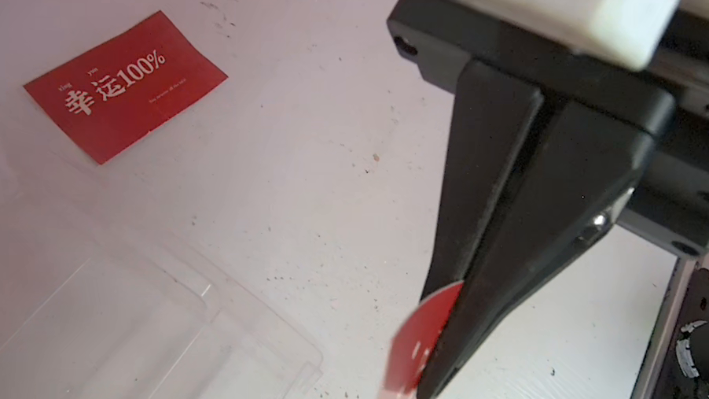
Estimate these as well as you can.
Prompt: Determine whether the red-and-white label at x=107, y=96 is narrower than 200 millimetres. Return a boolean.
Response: true

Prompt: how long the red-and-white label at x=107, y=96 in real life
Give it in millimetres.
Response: It's about 141 millimetres long.

